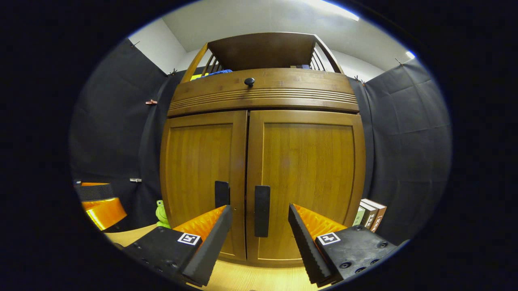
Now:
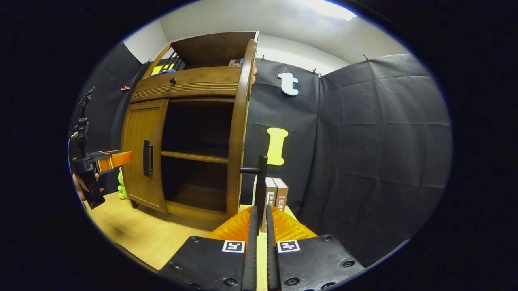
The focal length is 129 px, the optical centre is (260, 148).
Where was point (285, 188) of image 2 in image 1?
[383, 208]
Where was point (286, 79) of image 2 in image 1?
hidden
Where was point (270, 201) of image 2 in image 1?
[367, 225]
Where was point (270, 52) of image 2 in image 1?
hidden
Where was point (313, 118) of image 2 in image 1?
[369, 128]
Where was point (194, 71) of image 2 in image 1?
[277, 71]
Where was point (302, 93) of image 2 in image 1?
hidden
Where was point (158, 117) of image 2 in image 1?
[235, 139]
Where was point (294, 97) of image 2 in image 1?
hidden
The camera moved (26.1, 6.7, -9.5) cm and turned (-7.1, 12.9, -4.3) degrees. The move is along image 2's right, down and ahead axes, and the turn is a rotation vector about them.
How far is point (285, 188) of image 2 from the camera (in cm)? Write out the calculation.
Same point in image 1: (383, 208)
Lens distortion: too large to triangulate
Depth by eye ~ 46.3 cm
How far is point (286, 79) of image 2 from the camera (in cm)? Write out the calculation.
Same point in image 1: hidden, so can't triangulate
Depth by eye ~ 97.8 cm
